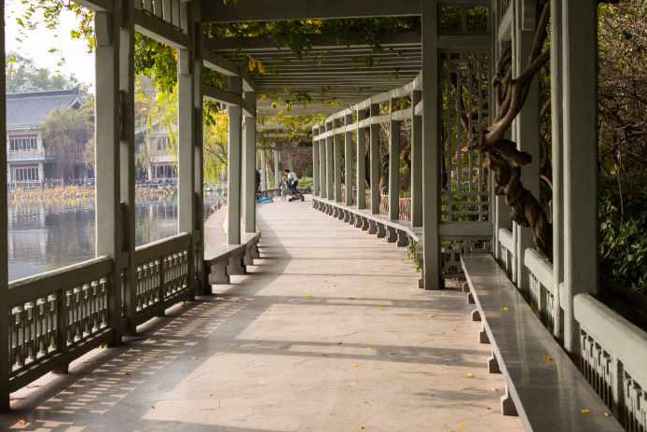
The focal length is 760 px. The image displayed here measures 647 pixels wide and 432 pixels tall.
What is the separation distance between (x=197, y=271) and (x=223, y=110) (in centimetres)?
1383

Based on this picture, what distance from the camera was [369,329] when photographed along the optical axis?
770cm

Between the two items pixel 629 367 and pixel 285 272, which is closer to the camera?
pixel 629 367

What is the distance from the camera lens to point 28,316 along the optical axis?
211 inches

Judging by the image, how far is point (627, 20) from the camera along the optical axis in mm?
8325

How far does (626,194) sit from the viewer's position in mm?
7421

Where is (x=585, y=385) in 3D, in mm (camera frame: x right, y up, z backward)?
(1202, -776, -3556)

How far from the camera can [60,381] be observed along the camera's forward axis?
18.7ft

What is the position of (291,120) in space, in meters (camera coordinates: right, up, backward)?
(-1.31, 3.86, -30.51)

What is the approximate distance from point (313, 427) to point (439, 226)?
5785 mm

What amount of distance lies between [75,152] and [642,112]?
21.6 m

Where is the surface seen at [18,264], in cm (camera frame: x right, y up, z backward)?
(-488, -77, -1199)

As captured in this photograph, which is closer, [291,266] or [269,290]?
[269,290]

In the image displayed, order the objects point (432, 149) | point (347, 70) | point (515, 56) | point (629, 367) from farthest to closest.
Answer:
point (347, 70), point (432, 149), point (515, 56), point (629, 367)

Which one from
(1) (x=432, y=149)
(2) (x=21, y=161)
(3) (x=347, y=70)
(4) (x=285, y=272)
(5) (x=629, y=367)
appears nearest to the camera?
(5) (x=629, y=367)

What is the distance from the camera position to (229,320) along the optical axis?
8221 mm

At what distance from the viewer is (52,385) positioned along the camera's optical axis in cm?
557

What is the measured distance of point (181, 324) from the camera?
802 cm

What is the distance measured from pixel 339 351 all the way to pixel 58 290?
2454 mm

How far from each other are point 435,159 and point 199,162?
10.3 ft

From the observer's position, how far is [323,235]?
19900mm

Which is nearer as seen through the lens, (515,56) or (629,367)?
(629,367)

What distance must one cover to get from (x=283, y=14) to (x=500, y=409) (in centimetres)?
639
